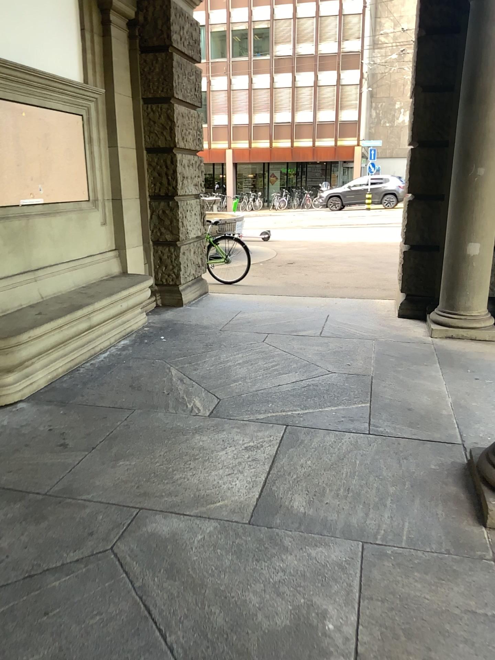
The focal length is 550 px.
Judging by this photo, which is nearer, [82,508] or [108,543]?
[108,543]

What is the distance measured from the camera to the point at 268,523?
7.77 ft

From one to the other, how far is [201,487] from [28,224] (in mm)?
2724

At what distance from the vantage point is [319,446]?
3.05 metres

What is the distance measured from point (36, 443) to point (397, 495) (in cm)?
195

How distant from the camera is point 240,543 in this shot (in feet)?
7.34

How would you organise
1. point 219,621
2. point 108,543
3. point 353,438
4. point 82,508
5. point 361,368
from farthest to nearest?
1. point 361,368
2. point 353,438
3. point 82,508
4. point 108,543
5. point 219,621

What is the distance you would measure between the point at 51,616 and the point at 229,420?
5.40ft

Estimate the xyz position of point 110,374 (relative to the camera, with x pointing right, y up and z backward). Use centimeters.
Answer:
(-102, -38, -413)

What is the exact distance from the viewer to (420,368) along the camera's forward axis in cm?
425

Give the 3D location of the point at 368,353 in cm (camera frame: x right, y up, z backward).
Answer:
(102, -25, -458)

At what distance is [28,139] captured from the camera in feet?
14.0

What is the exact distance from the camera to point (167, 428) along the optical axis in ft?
10.7

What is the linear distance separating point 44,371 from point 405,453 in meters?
2.52

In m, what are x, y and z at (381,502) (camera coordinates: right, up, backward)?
(0.62, -0.82, -2.51)

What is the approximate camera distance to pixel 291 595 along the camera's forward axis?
196cm

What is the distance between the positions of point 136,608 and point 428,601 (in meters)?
1.02

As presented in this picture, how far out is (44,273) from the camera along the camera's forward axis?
445 centimetres

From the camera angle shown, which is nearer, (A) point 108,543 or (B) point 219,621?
(B) point 219,621

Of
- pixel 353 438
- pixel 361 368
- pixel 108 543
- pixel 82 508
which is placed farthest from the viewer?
pixel 361 368

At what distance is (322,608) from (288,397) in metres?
1.87

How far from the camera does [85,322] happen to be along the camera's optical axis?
4379 mm
